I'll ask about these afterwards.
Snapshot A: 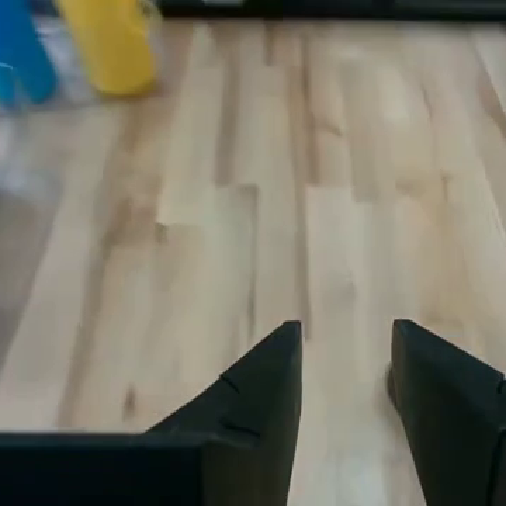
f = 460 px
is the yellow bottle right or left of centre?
Left
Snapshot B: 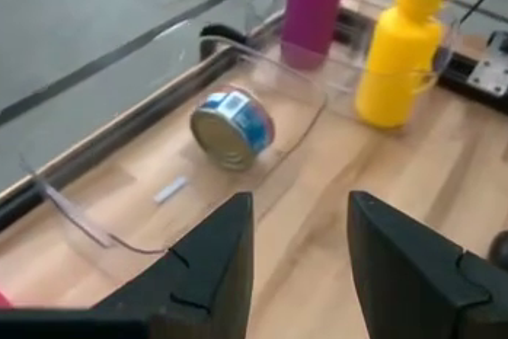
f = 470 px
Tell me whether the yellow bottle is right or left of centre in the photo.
Right
